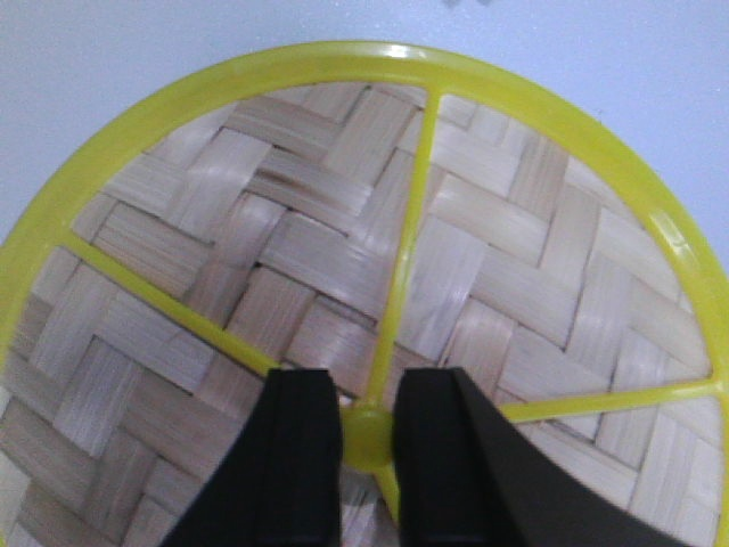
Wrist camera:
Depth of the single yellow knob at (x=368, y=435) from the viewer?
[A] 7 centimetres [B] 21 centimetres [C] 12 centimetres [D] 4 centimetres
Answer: C
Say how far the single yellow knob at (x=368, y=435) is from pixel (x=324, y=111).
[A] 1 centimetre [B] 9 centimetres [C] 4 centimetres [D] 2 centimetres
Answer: B
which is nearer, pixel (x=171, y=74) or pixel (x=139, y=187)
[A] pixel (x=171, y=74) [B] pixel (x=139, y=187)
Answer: B
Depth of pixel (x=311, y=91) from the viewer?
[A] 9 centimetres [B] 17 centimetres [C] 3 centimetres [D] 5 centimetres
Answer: B
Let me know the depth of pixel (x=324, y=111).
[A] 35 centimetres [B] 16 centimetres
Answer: B
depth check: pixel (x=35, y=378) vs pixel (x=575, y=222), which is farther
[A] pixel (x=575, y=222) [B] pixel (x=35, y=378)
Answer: A
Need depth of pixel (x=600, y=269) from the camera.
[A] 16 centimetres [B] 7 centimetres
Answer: A
